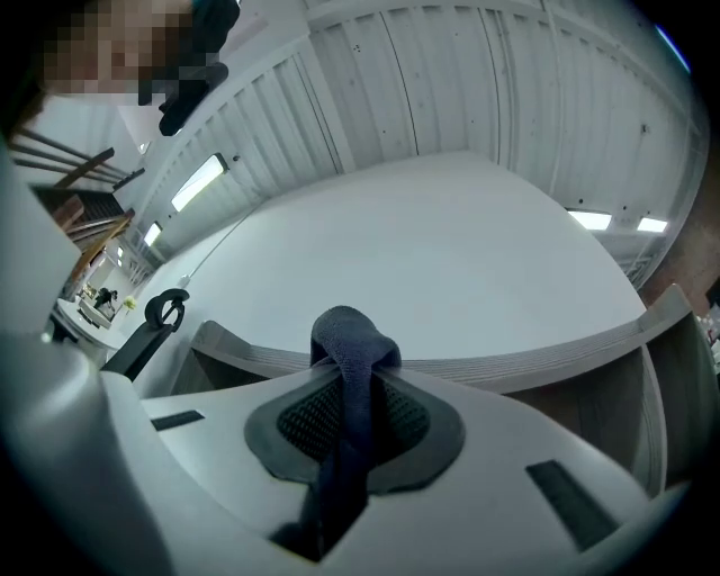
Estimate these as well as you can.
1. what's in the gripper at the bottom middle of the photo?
a dark bluish piece of fabric is in the gripper.
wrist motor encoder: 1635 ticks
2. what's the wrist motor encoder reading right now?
the wrist motor encoder reads 1635 ticks.
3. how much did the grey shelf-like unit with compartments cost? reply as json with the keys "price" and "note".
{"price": null, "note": "can't tell the price from a photo"}
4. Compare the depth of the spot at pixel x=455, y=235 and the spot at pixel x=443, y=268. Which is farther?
the spot at pixel x=455, y=235
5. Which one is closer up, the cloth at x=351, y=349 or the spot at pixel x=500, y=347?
the cloth at x=351, y=349
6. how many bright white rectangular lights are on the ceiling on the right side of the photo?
there are two bright rectangular lights on the right side.
